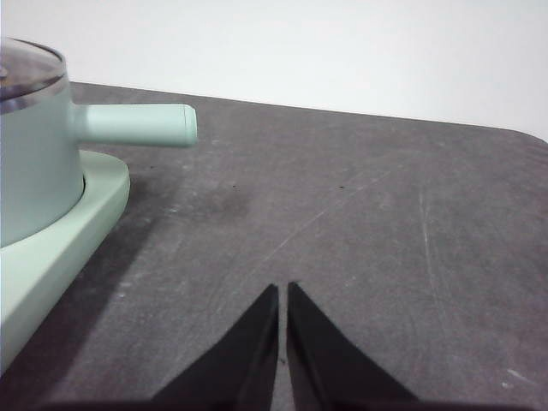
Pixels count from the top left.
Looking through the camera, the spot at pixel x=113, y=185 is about 0.31 m away.
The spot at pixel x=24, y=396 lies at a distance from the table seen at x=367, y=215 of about 0.32 m.
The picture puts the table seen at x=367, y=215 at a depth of 0.41 m.
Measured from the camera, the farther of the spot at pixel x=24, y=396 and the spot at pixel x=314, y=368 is the spot at pixel x=24, y=396.
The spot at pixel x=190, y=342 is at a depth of 0.26 m.
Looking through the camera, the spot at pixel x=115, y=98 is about 0.65 m away.
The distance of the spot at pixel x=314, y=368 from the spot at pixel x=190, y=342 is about 0.20 m.
